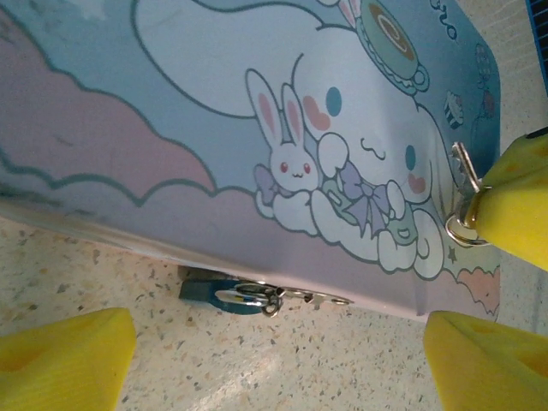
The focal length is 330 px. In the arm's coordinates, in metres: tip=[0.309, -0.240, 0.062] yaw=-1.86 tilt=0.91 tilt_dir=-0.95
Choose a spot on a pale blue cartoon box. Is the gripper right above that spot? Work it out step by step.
Pale blue cartoon box: pixel (171, 110)
Where the gripper would land: (199, 311)
Error right in the image ≈ -0.043 m
Error up in the image ≈ 0.043 m
Image right, in the arm's axes = (cos(yaw), sin(yaw)) = (cos(-1.86), sin(-1.86)) = (-0.285, -0.958)
Image up, in the arm's axes = (-sin(yaw), cos(yaw)) = (0.958, -0.285)
Move = error right * image right + error up * image up = -0.043 * (-0.285, -0.958) + 0.043 * (0.958, -0.285) = (0.053, 0.029) m
Target = tip + move = (0.309, -0.240) + (0.053, 0.029) = (0.362, -0.211) m
Distance to move = sqrt(0.053^2 + 0.029^2) = 0.060 m
Lined up (within 0.02 m)? 0.060 >= 0.02, so no
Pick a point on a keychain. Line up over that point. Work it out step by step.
Keychain: pixel (224, 294)
Where the gripper would land: (199, 311)
Error right in the image ≈ -0.001 m
Error up in the image ≈ 0.008 m
Image right, in the arm's axes = (cos(yaw), sin(yaw)) = (cos(-1.86), sin(-1.86)) = (-0.285, -0.958)
Image up, in the arm's axes = (-sin(yaw), cos(yaw)) = (0.958, -0.285)
Move = error right * image right + error up * image up = -0.001 * (-0.285, -0.958) + 0.008 * (0.958, -0.285) = (0.008, -0.001) m
Target = tip + move = (0.309, -0.240) + (0.008, -0.001) = (0.317, -0.241) m
Distance to move = sqrt(0.008^2 + (-0.001)^2) = 0.008 m
Lined up already (within 0.02 m)? 0.008 < 0.02, so yes
